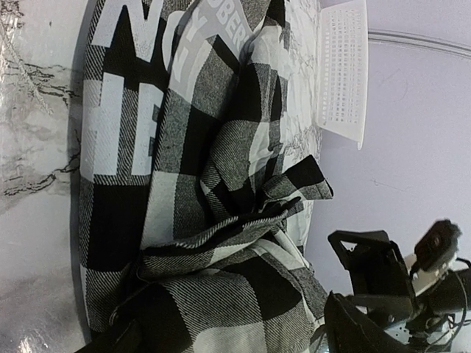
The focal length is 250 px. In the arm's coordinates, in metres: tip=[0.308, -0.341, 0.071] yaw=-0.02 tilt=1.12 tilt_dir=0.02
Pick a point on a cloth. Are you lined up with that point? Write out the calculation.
Cloth: pixel (188, 198)
Where the gripper would land if lowered vertically: (209, 298)
Offset right in the image ≈ 0.031 m, ignoring height (the point only appears left of the landing spot because of the viewpoint)
Offset up in the image ≈ 0.029 m
Image right, in the arm's axes = (cos(yaw), sin(yaw)) = (cos(-0.02), sin(-0.02)) = (1.000, -0.020)
Image up, in the arm's axes = (-sin(yaw), cos(yaw)) = (0.020, 1.000)
Move = offset right × image right + offset up × image up = 0.031 × (1.000, -0.020) + 0.029 × (0.020, 1.000) = (0.032, 0.028) m
Target = tip + move = (0.308, -0.341) + (0.032, 0.028) = (0.340, -0.313) m
Length of the move = √(0.032² + 0.028²) = 0.043 m
Lined up (within 0.02 m)? 0.043 ≥ 0.02, so no
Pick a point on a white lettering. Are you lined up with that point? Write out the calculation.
White lettering: pixel (144, 29)
Where the gripper would land if lowered vertically: (209, 298)
Offset right in the image ≈ 0.013 m, ignoring height (the point only appears left of the landing spot because of the viewpoint)
Offset up in the image ≈ 0.109 m
Image right, in the arm's axes = (cos(yaw), sin(yaw)) = (cos(-0.02), sin(-0.02)) = (1.000, -0.020)
Image up, in the arm's axes = (-sin(yaw), cos(yaw)) = (0.020, 1.000)
Move = offset right × image right + offset up × image up = 0.013 × (1.000, -0.020) + 0.109 × (0.020, 1.000) = (0.015, 0.109) m
Target = tip + move = (0.308, -0.341) + (0.015, 0.109) = (0.323, -0.232) m
Length of the move = √(0.015² + 0.109²) = 0.110 m
Lined up (within 0.02 m)? 0.110 ≥ 0.02, so no
